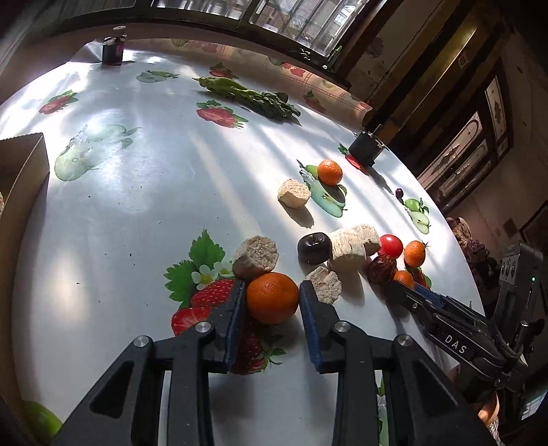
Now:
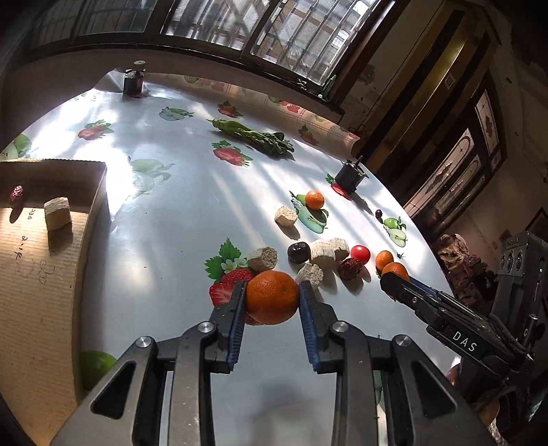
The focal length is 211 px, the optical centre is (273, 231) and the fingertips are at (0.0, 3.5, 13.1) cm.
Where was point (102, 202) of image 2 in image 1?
[39, 187]
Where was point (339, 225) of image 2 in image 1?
[361, 207]
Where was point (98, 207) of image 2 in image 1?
[30, 194]
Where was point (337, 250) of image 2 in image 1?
[367, 244]
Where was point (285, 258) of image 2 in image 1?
[293, 256]
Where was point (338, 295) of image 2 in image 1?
[365, 306]
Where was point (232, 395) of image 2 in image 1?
out of view
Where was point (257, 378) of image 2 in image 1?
out of view
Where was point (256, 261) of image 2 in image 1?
[242, 262]
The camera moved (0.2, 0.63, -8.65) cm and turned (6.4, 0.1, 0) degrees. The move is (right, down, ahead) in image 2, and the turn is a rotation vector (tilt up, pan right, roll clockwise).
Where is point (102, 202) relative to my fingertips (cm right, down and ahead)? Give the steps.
Same point in image 1: (39, 187)
Lens distortion: too large to triangulate
Depth ≈ 17.4 cm
Right of the camera ≈ -18.8 cm
Down from the camera ≈ -3.1 cm
From the fingertips = (right, down, depth) - fingertips = (-18.8, -3.1, 17.4) - (0.0, 3.5, 13.1) = (-18.8, -6.6, 4.3) cm
Would closing now pinch that exact spot? no
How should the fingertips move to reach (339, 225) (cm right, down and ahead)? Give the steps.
Same point in image 1: (361, 207)
Lens distortion: too large to triangulate
Depth ≈ 35.6 cm
Right of the camera ≈ 11.6 cm
Down from the camera ≈ -0.9 cm
From the fingertips = (right, down, depth) - fingertips = (11.6, -0.9, 35.6) - (0.0, 3.5, 13.1) = (11.6, -4.4, 22.5) cm
Would closing now pinch that exact spot? no
